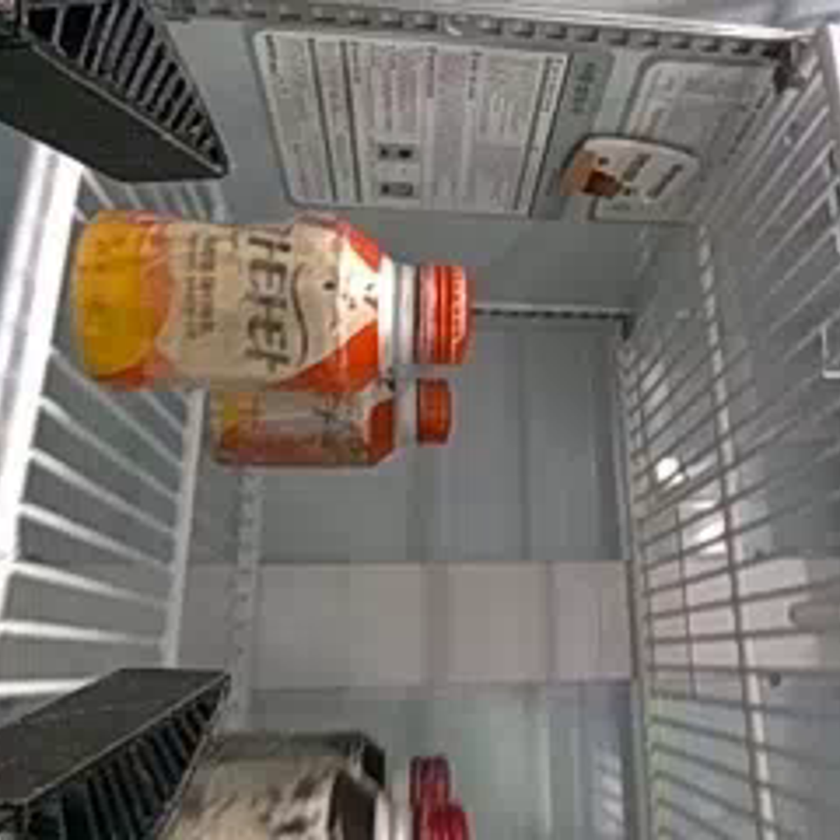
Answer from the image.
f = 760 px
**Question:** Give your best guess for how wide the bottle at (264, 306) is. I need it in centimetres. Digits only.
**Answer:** 5.4

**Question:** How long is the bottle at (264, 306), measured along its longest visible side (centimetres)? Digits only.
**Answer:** 12.6

